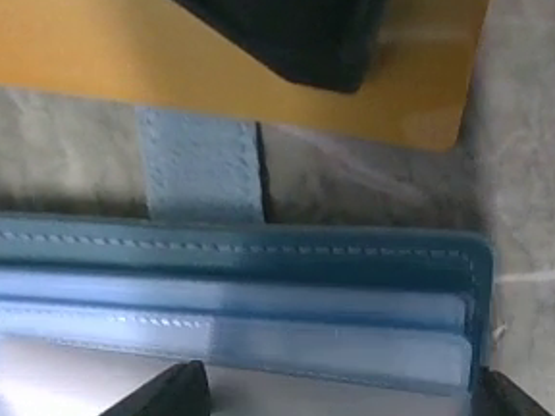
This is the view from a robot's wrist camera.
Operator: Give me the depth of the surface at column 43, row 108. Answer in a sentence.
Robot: Measured from the camera, the surface at column 43, row 108 is 6.3 inches away.
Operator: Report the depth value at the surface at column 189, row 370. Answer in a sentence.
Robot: The surface at column 189, row 370 is at a depth of 5.5 inches.
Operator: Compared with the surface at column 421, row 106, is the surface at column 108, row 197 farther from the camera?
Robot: yes
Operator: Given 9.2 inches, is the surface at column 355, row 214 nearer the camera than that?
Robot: yes
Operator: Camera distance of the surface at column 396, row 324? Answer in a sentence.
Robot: The surface at column 396, row 324 is at a depth of 5.8 inches.
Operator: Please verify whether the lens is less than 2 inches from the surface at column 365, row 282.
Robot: no
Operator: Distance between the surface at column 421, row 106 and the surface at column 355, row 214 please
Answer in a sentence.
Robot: A straight line from the surface at column 421, row 106 to the surface at column 355, row 214 would be 1.0 inches long.
